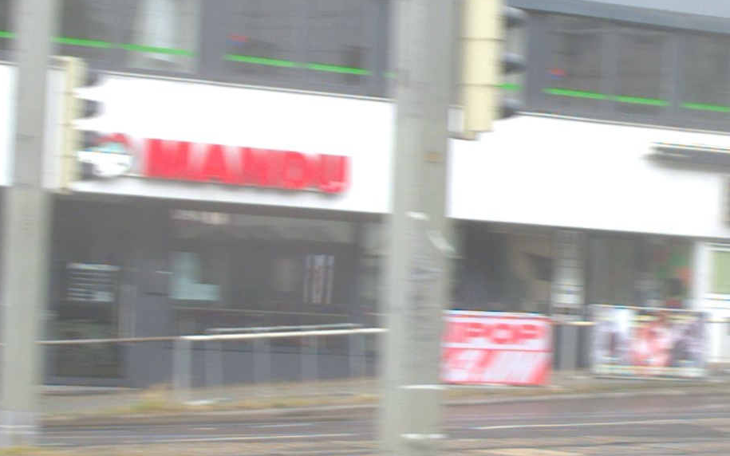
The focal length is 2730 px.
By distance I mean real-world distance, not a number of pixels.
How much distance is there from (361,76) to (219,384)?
23.5 feet

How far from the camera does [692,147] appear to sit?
3918cm

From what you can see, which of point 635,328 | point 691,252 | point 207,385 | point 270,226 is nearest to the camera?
point 207,385

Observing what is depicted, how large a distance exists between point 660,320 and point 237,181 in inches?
228

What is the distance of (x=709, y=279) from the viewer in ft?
131

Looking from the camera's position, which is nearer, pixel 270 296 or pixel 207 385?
pixel 207 385

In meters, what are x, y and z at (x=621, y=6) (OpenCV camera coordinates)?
(3.64, -3.13, 38.86)

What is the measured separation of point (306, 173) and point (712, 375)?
5947 millimetres

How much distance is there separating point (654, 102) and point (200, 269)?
7.03 m

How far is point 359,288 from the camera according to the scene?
38.4m

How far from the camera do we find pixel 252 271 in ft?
137

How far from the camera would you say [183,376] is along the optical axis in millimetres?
36937

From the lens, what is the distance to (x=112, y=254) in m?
45.1

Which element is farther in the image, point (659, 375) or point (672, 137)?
point (672, 137)

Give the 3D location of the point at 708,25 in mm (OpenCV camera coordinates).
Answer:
(4991, -2932, 39661)

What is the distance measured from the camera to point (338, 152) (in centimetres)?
3642

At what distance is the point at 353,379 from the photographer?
3706cm

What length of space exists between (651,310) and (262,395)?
5.51 m

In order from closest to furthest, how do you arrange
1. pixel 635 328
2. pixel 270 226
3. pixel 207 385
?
pixel 207 385 < pixel 635 328 < pixel 270 226

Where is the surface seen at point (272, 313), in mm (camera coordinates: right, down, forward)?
(-1273, 1174, 37521)

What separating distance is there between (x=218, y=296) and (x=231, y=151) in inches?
99.6

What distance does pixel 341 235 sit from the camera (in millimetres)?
38371

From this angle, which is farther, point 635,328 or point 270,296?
point 270,296
